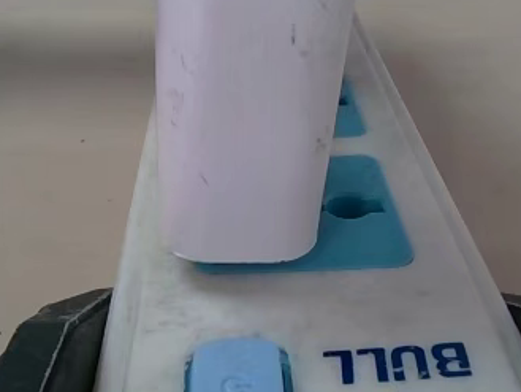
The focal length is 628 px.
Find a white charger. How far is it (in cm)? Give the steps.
Pixel: (257, 62)
Edge pixels: (156, 67), (344, 67)
Size in the image = 344 - 156 = 188 px
Real size ≈ 2.3 cm
Distance from the camera = focal length * real size / size in the image = 628 * 2.3 / 188 = 7.7 cm
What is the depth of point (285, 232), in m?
0.083
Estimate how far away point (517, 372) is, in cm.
7.6
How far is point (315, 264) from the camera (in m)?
0.092
